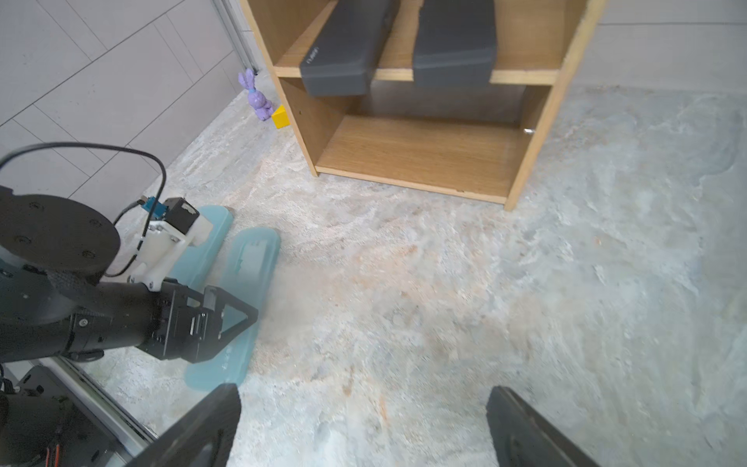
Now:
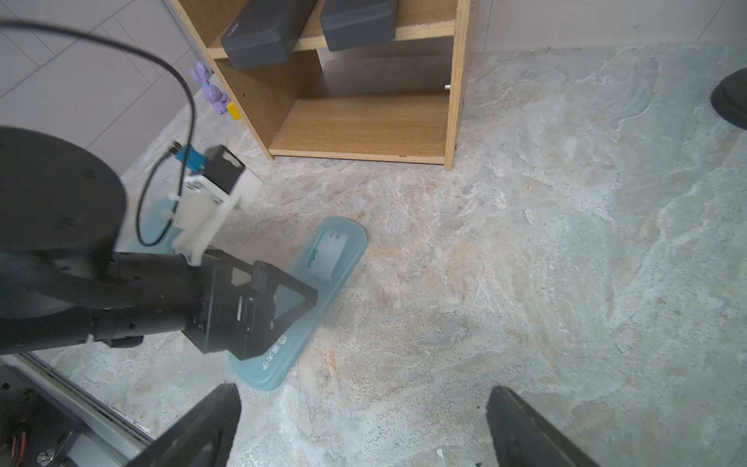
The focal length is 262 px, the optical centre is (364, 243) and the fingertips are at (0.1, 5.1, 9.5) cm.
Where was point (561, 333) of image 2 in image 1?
[640, 415]
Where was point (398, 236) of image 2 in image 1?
[453, 277]
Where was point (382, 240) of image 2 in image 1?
[436, 280]
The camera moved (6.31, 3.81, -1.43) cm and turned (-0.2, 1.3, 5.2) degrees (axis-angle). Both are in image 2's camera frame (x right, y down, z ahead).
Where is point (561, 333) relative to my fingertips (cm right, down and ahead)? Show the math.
Same point in image 1: (640, 415)
Lens distortion: small
With the camera's turn undone = (640, 415) rotated by (0.2, -1.3, -5.2) degrees = (641, 385)
Disparity in x = 641 - 561 = 80 px
Pixels from centre = 641 - 364 = 277 px
Depth = (focal length * move right - pixels from centre * move ahead) / disparity = (262 * 6.31 - 277 * (-1.43)) / 80 = (1653.22 - (-396.11)) / 80 = 2049.33 / 80 = 25.6 cm
Right of the camera ~ 19.4 cm
Down from the camera ~ 8.2 cm
From the fingertips = (right, down, depth) - fingertips = (19.4, 8.2, 25.6) - (0.1, 5.1, 9.5) = (19.3, 3.1, 16.1) cm
Between the fingers? no
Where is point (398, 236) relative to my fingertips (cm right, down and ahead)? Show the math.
Same point in image 1: (453, 277)
Lens distortion: small
With the camera's turn undone = (453, 277) rotated by (0.2, -1.3, -5.2) degrees = (449, 268)
Disparity in x = 449 - 398 = 51 px
Pixels from centre = 449 - 364 = 85 px
Depth = (focal length * move right - pixels from centre * move ahead) / disparity = (262 * 6.31 - 85 * (-1.43)) / 51 = (1653.22 - (-121.55)) / 51 = 1774.77 / 51 = 34.8 cm
Right of the camera = (x - centre x) * depth / focal length = (398 - 364) * 34.8 / 262 = 4.5 cm
Down from the camera = (y - centre y) * depth / focal length = (236 - 243) * 34.8 / 262 = -0.9 cm
From the fingertips = (right, down, depth) - fingertips = (4.5, -0.9, 34.8) - (0.1, 5.1, 9.5) = (4.4, -6.0, 25.3) cm
Between the fingers? no
